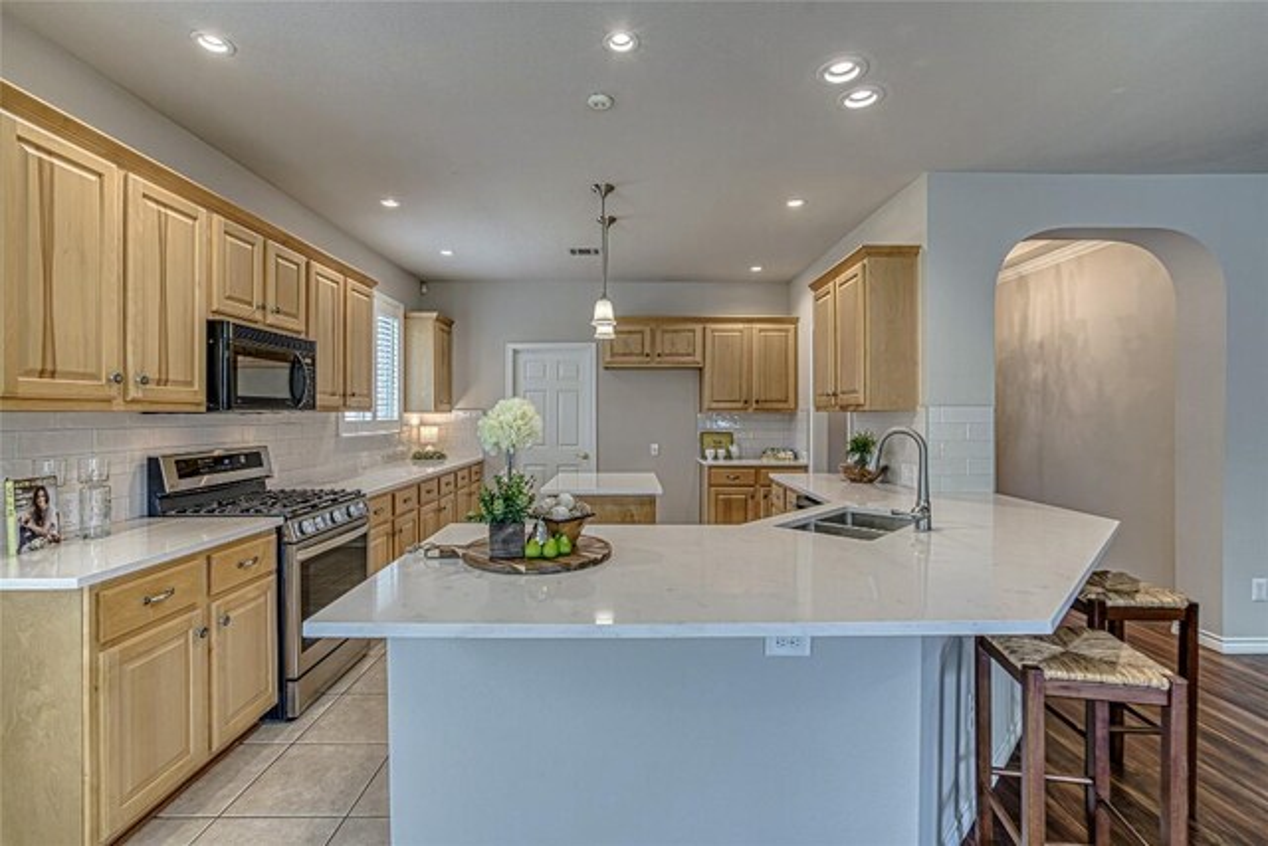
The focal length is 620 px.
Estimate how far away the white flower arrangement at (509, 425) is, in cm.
183.1
